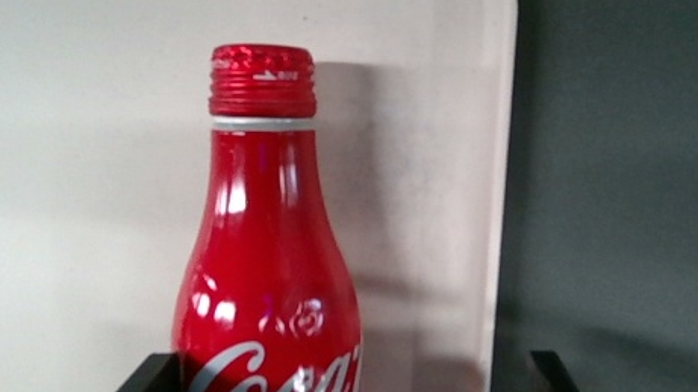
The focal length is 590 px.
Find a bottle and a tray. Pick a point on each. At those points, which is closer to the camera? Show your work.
Bottle: at (265, 320), depth ≈ 13.4 cm
Tray: at (61, 21), depth ≈ 20.4 cm
Compare the depths: 13.4 < 20.4
Answer: bottle
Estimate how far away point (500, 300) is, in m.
0.184
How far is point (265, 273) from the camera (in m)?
0.137
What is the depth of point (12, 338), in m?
0.219
